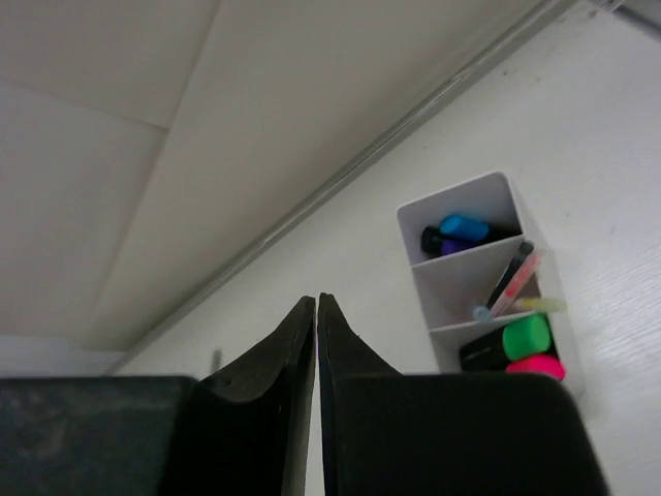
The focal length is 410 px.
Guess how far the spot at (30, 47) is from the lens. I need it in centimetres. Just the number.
40.5
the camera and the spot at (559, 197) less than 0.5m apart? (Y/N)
Y
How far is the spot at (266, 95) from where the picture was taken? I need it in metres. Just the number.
0.516
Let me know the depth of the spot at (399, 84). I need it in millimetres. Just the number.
557
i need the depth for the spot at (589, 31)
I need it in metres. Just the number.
0.447
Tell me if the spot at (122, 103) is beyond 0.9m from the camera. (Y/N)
N
